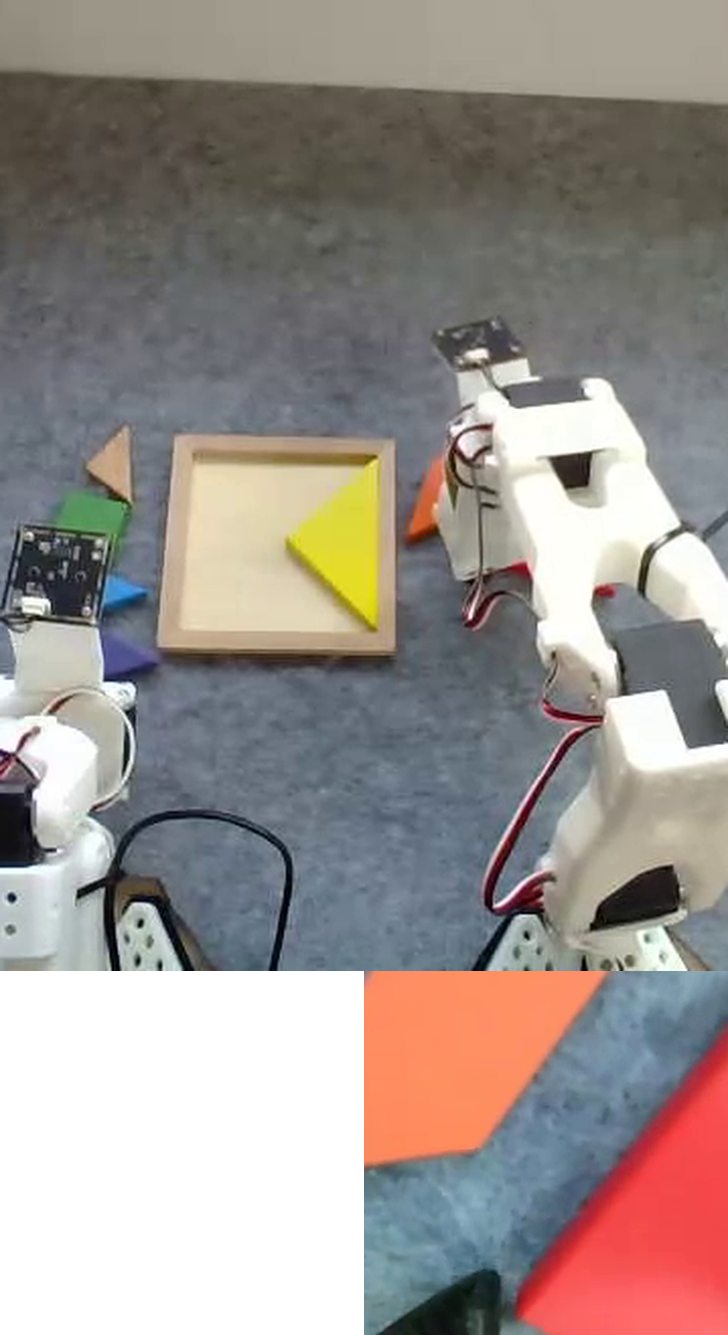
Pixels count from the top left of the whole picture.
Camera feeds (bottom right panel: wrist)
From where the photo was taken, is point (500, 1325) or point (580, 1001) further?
point (500, 1325)

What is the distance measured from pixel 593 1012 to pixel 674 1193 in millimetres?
29

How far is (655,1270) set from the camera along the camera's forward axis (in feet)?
0.333

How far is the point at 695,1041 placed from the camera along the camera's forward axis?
0.311 feet

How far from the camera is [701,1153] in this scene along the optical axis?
0.305 feet

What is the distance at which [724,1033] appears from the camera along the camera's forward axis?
92 mm

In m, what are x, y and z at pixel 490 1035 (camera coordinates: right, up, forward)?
(-0.007, 0.016, 0.086)

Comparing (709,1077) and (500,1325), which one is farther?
(500,1325)

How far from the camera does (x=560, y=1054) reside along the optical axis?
9.6 cm

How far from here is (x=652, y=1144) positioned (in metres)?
0.094

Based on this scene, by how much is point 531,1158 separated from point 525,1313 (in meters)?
0.026

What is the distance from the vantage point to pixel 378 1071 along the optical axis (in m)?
0.088

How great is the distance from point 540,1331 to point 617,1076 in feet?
0.166

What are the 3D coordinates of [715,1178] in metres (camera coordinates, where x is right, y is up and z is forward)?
(0.025, -0.004, 0.094)

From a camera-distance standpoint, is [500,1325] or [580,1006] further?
[500,1325]

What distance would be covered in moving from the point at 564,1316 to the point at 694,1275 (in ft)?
0.073

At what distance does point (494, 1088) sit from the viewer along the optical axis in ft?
0.292
